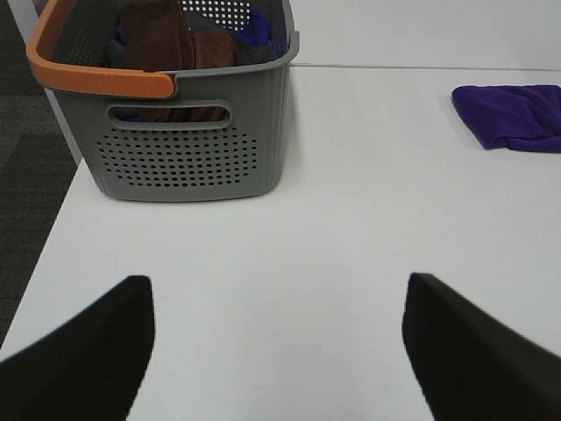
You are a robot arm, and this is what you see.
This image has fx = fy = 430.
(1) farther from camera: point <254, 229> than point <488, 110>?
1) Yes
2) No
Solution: 2
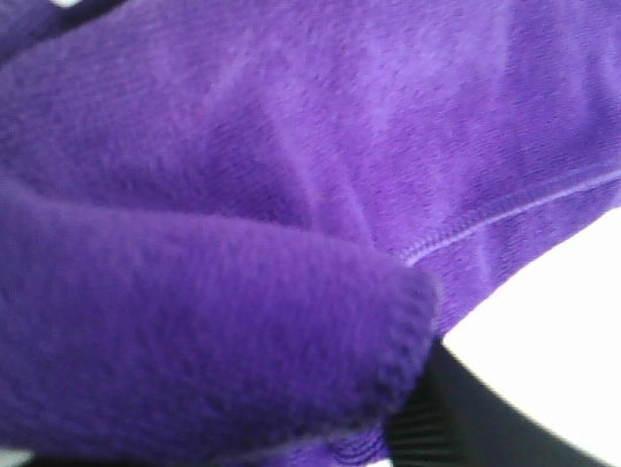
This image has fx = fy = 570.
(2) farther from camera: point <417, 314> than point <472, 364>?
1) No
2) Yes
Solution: 1
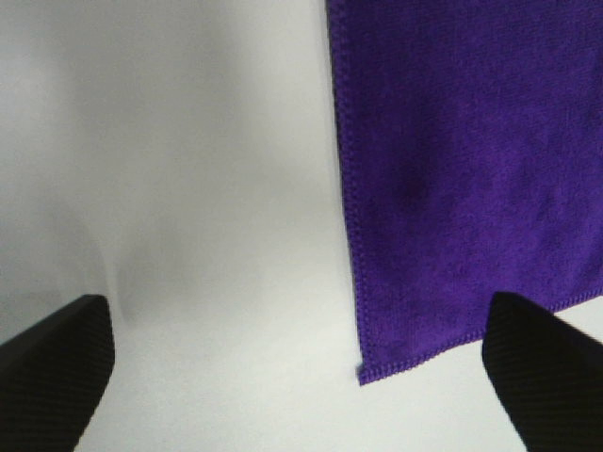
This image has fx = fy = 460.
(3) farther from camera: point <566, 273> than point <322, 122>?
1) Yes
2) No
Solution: 1
